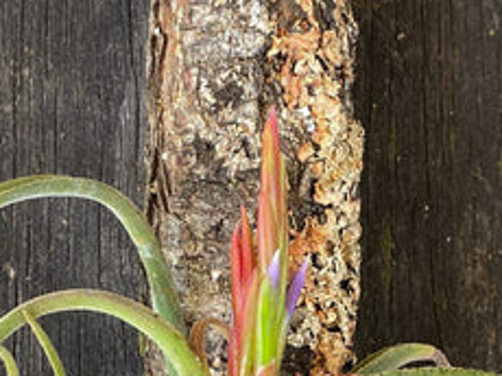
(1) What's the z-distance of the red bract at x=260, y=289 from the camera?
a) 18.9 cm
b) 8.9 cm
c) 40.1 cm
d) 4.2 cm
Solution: c
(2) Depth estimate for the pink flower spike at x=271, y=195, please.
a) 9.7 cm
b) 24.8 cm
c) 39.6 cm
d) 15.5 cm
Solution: c
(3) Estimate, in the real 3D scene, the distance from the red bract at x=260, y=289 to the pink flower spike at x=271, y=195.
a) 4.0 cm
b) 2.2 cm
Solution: b
